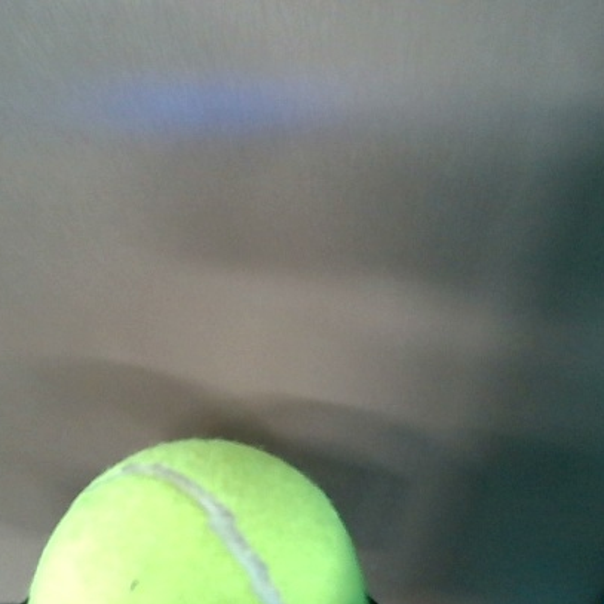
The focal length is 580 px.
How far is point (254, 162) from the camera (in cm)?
11.5
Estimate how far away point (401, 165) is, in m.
0.113
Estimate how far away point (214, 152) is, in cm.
11.4
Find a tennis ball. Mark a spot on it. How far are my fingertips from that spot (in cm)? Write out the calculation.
Where the fingertips would meet: at (216, 567), depth ≈ 16.4 cm
Tennis ball: at (196, 586), depth ≈ 9.5 cm
Ahead = object depth − fingertip depth = 9.5 − 16.4 = -6.9 cm
Right of the fingertips ≈ 0.1 cm
Down from the fingertips ≈ -2.2 cm
Total distance = √(ahead² + right² + down²) = √((-6.9)² + 0.1² + (-2.2)²) = 7.2 cm
